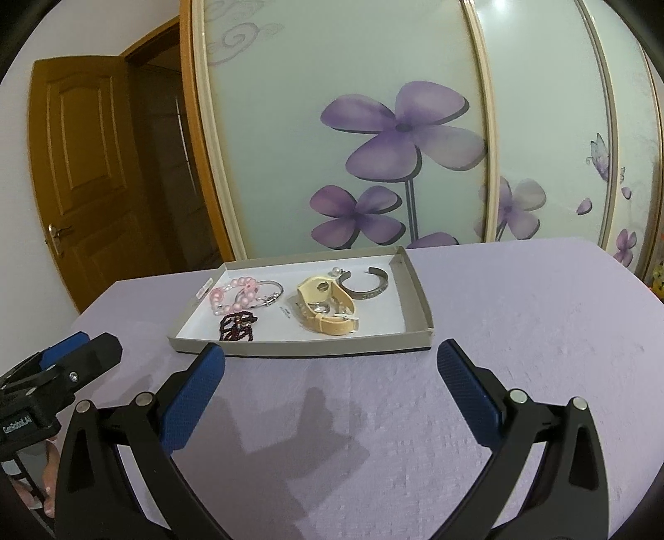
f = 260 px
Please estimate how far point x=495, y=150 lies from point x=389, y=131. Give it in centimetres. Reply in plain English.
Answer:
A straight line from point x=495, y=150 to point x=389, y=131 would be 33.3 centimetres long.
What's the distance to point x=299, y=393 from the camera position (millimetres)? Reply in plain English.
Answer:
Point x=299, y=393 appears at a camera distance of 209 millimetres.
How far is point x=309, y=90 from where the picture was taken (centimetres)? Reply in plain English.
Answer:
From the viewpoint of this photo, point x=309, y=90 is 56.9 centimetres away.
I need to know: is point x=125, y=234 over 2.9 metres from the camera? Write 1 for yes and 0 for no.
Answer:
0
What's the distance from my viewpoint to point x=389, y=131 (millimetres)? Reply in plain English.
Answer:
Measured from the camera, point x=389, y=131 is 615 millimetres away.
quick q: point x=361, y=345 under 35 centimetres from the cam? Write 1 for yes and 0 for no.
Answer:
1
